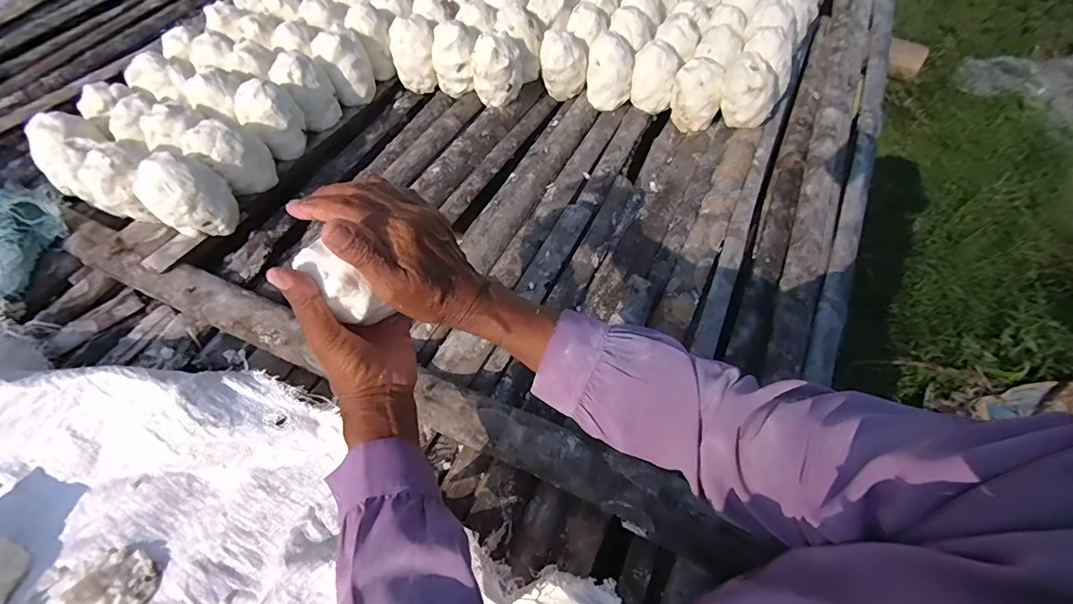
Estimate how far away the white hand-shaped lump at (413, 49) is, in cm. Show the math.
Edge pixels: (413, 13), (421, 94)
Physical size ≈ 14.0 cm
Size in pixels = √((421 − 413)² + (94 − 13)²) = 81 px
Focal length ≈ 470 px
Depth = focal length × physical size ÷ size in pixels = 470 × 14.0 ÷ 81 = 81.2 cm
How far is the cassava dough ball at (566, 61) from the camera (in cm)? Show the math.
Edge pixels: (563, 29), (563, 101)
Physical size ≈ 12.5 cm
Size in pixels = 101 − 29 = 72 px
Depth = focal length × physical size ÷ size in pixels = 470 × 12.5 ÷ 72 = 81.6 cm
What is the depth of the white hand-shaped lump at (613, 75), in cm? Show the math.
Edge pixels: (609, 29), (602, 111)
Physical size ≈ 14.2 cm
Size in pixels = √((609 − 602)² + (111 − 29)²) = 82 px
Depth = focal length × physical size ÷ size in pixels = 470 × 14.2 ÷ 82 = 81.4 cm
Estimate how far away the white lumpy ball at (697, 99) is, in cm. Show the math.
Edge pixels: (703, 57), (690, 133)
Physical size ≈ 12.8 cm
Size in pixels = √((703 − 690)² + (133 − 57)²) = 77 px
Depth = focal length × physical size ÷ size in pixels = 470 × 12.8 ÷ 77 = 78.1 cm
